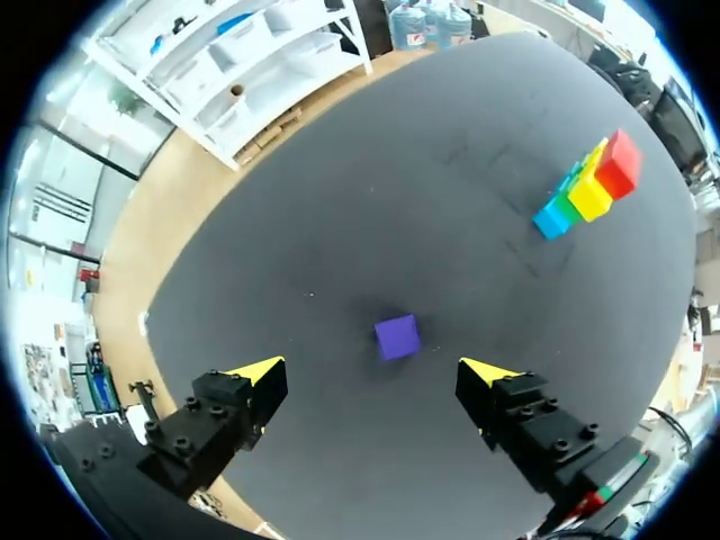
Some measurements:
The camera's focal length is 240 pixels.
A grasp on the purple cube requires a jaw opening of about 32 millimeters.
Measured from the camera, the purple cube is 178 millimeters away.
